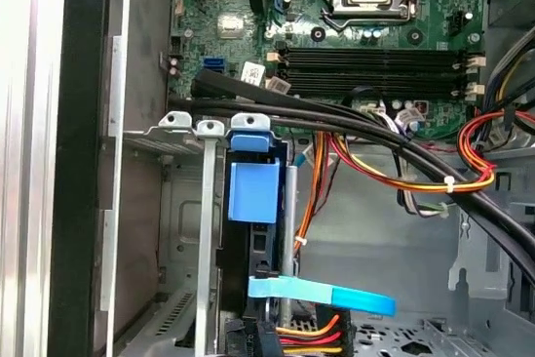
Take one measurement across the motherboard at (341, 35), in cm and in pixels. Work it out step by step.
Actual span ~ 24.6 cm
Endpoints: (172, 26), (481, 43)
Span in the image = sqrt((481 - 172)**2 + (43 - 26)**2) = 309 px
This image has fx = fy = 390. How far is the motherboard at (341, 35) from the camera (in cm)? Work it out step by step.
Distance = focal length * actual span / span in the image = 390 * 24.6 / 309 = 31.0 cm
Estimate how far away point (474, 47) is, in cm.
29.6
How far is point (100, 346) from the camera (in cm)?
16.9
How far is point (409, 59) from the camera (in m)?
0.298
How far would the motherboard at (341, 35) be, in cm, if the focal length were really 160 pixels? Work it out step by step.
Distance = focal length * actual span / span in the image = 160 * 24.6 / 309 = 12.7 cm
